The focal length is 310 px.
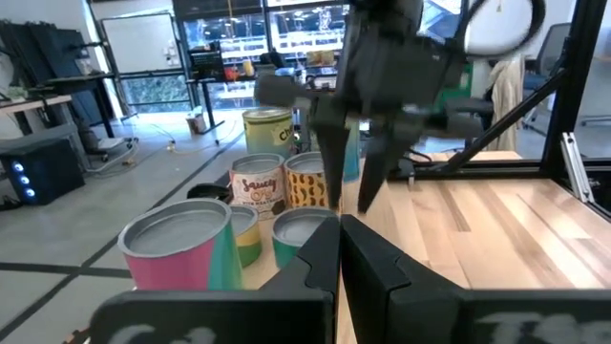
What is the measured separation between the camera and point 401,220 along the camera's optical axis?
0.587 m

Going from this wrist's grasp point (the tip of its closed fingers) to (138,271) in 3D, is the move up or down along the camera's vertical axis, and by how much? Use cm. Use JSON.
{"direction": "down", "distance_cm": 3.1}

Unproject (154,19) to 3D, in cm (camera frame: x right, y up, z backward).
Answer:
(-227.9, 229.0, -451.7)

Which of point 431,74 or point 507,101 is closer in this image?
point 431,74

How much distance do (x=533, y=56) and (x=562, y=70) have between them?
377.8 cm

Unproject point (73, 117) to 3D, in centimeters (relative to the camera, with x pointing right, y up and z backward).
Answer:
(-258.9, 63.8, -337.3)

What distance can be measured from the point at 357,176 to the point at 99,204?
114.45 inches

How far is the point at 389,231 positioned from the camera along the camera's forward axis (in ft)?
1.814

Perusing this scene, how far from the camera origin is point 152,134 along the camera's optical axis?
15.119 ft

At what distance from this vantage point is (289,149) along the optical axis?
1.341 ft

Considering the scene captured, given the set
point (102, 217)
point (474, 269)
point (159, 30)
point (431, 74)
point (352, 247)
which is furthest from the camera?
point (159, 30)

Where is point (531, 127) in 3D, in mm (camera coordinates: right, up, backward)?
(2477, 526, -3403)

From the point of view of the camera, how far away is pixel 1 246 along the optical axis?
7.094 feet

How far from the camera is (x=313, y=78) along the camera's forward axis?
244.1 centimetres

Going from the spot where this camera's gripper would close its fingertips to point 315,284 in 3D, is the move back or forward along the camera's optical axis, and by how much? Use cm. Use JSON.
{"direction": "back", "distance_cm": 4.9}

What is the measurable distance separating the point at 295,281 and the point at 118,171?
389.7cm

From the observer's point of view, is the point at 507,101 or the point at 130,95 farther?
the point at 130,95

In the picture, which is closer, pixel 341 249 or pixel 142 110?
pixel 341 249

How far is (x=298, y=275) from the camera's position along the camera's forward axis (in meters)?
0.064

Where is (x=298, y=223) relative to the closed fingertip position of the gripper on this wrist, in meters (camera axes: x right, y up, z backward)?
(-0.019, -0.025, -0.171)

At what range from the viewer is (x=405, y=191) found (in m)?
0.689

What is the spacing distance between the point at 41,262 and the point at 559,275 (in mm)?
2595

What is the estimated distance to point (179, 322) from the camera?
0.036m

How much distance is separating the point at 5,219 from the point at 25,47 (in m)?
1.988

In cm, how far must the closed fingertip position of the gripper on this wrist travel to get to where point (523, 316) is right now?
7.5

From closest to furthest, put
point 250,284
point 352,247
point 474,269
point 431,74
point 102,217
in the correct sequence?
point 352,247, point 431,74, point 250,284, point 474,269, point 102,217

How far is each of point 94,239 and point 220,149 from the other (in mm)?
1832
